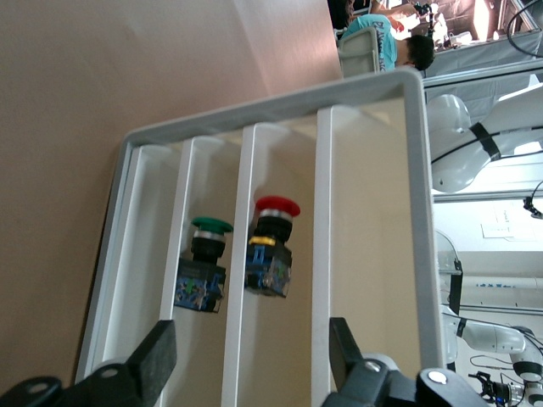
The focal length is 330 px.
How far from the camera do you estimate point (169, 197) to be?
0.339 meters

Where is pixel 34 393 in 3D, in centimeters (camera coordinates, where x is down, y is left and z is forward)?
(5.5, 7.2, 9.8)

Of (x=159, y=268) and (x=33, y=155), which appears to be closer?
(x=33, y=155)

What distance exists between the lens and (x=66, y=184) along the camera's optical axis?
0.288m

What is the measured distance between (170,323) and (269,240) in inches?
4.69

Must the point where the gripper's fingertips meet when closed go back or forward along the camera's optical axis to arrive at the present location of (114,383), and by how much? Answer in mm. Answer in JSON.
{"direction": "back", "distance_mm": 61}

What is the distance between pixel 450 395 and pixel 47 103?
0.336m

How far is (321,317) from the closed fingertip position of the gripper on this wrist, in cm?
6.9

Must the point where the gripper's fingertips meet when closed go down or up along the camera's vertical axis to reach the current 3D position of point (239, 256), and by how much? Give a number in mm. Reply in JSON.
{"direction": "up", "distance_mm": 25}

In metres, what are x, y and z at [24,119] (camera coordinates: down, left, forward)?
(-0.070, 0.200, 0.260)

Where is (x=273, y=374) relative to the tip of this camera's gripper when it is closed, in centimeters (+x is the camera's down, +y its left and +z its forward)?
(7.1, -1.0, 9.7)

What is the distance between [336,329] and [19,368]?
25.4 centimetres

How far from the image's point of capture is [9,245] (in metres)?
0.246

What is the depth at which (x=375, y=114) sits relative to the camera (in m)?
0.257

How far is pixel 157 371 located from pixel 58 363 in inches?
8.15

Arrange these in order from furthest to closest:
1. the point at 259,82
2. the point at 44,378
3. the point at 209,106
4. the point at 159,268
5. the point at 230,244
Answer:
1. the point at 259,82
2. the point at 209,106
3. the point at 159,268
4. the point at 230,244
5. the point at 44,378

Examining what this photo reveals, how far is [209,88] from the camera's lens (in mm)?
495

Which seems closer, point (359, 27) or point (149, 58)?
point (149, 58)

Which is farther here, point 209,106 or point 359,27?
point 359,27

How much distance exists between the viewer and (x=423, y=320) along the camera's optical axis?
18.3 cm

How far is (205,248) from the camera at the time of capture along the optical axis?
0.279m

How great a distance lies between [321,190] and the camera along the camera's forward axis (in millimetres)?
241

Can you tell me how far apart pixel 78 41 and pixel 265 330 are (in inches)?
12.33

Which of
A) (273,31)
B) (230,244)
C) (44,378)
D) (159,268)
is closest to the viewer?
(44,378)

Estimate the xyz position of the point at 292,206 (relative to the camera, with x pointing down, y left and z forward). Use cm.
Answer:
(-0.1, -1.5, 27.3)

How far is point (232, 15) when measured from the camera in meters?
0.573

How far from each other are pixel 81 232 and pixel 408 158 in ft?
0.925
